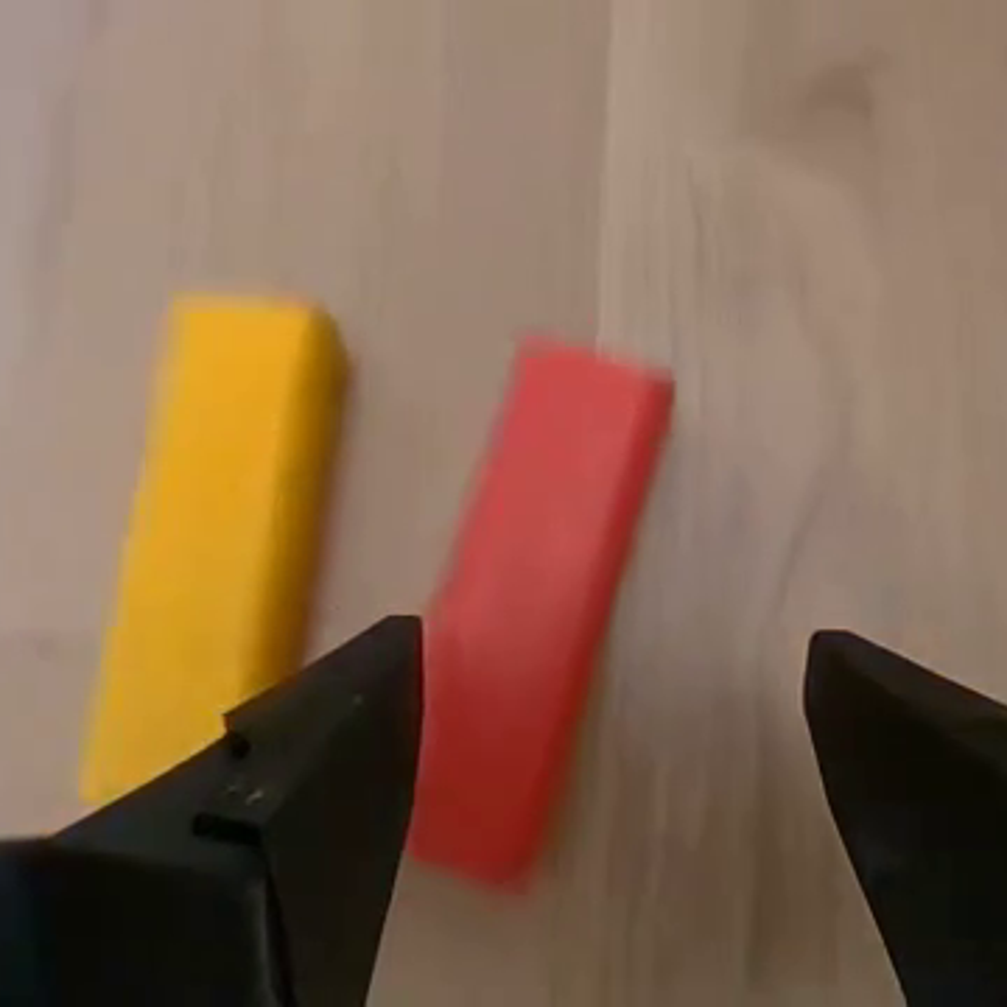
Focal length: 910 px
**Question:** To pick up the red block at <535, 605>, how wide is it across?
[A] 3.6 centimetres
[B] 5.4 centimetres
[C] 2.4 centimetres
[D] 8.2 centimetres
**Answer:** C

**Question:** Give me the depth of the yellow block at <213, 572>.
[A] 7.1 centimetres
[B] 12.6 centimetres
[C] 4.0 centimetres
[D] 22.5 centimetres
**Answer:** B

**Question:** What does the red block at <535, 605> measure lengthwise?
[A] 1.7 centimetres
[B] 16.5 centimetres
[C] 3.6 centimetres
[D] 7.6 centimetres
**Answer:** D

**Question:** I want to know how far the red block at <535, 605> is from the camera.
[A] 12.7 centimetres
[B] 24.7 centimetres
**Answer:** A

